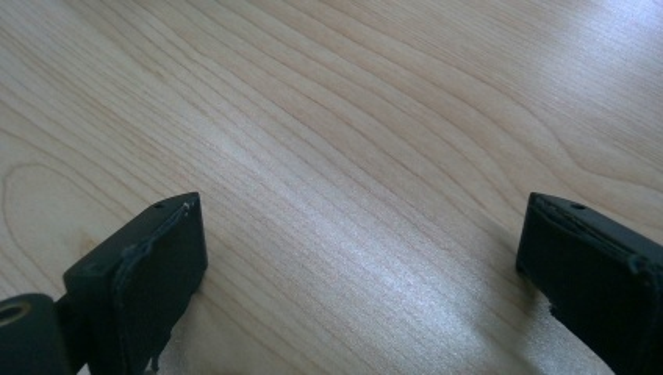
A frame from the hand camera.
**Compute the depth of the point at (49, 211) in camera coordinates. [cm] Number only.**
10.7

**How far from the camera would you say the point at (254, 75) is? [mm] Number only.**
133

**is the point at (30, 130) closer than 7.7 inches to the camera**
yes

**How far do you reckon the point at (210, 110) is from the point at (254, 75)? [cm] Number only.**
2.2

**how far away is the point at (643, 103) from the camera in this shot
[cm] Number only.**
12.6

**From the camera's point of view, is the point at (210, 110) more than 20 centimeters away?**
no

